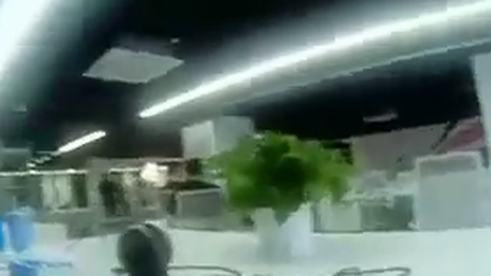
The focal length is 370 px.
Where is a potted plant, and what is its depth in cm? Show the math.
Position in the image: (274, 174)
Endpoints: (248, 214), (336, 152)
Span in pixels = sqrt((336 - 248)**2 + (214 - 152)**2) = 108 px
Real span ~ 26.1 cm
Depth = focal length * real span / span in pixels = 370 * 26.1 / 108 = 89.4 cm
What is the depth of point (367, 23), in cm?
341.9
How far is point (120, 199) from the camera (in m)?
4.924
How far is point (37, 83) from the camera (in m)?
4.186
